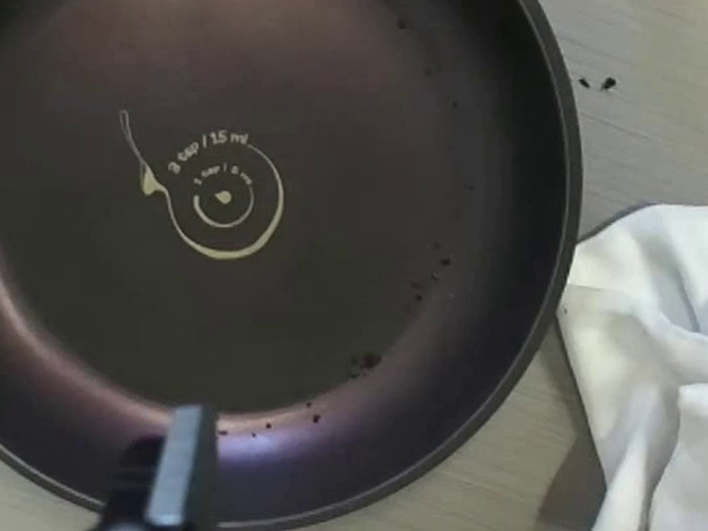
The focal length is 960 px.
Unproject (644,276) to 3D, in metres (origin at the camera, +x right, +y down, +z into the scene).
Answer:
(0.144, 0.006, 0.491)

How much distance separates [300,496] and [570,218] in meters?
0.184

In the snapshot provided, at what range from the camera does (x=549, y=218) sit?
45.0cm

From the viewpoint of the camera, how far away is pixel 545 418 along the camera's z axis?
0.504m

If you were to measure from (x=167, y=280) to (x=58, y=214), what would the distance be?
2.52 inches

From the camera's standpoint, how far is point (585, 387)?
49.5 cm

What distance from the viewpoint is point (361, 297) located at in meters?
0.490

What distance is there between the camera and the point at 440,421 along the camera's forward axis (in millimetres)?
469

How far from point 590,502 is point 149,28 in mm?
331

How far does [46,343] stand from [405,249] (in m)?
0.191

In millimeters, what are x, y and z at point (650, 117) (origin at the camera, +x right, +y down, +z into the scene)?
(144, -71, 486)

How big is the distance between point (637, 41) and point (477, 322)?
0.154 meters

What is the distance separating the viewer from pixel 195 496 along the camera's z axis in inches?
4.96

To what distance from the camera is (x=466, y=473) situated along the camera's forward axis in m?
0.509

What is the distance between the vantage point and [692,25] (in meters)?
0.479

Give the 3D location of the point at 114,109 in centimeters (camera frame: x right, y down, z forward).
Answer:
(-11.8, -7.7, 47.7)

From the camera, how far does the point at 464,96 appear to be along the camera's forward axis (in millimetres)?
476

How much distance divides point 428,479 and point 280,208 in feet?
0.535
